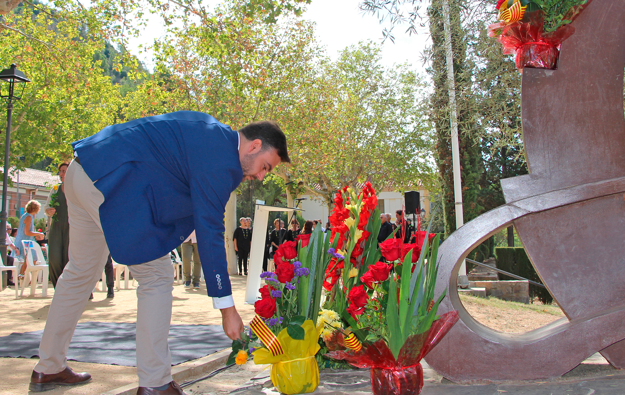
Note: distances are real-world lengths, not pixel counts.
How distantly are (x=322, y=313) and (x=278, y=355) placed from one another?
0.34 meters

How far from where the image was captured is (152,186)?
2.13 metres

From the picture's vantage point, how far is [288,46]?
1470 cm

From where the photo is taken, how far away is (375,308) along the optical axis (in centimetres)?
235

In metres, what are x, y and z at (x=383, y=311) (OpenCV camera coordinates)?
(0.36, 0.58, 2.32)

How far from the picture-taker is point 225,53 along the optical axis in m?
10.1

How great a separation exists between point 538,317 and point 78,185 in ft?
20.5

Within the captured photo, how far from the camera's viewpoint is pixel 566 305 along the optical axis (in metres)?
2.55

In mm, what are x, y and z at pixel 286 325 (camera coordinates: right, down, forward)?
(-129, 644, 2303)

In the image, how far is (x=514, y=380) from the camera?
2467mm

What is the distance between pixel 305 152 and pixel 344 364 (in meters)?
16.8

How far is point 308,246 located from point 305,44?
14205mm

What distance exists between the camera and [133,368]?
3031mm

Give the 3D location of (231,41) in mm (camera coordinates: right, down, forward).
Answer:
(-1733, -3327, 9758)

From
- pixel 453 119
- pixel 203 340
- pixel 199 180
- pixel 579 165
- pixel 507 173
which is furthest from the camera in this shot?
pixel 507 173

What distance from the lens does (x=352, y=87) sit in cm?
2369

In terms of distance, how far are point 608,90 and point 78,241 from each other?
3066 mm

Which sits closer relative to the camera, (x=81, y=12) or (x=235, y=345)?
(x=235, y=345)

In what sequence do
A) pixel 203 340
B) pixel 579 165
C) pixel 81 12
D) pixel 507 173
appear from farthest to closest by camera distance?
pixel 507 173 → pixel 81 12 → pixel 203 340 → pixel 579 165

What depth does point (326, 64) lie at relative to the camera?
71.1 ft

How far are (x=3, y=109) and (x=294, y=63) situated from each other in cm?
1367

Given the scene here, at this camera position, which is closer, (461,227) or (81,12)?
(461,227)
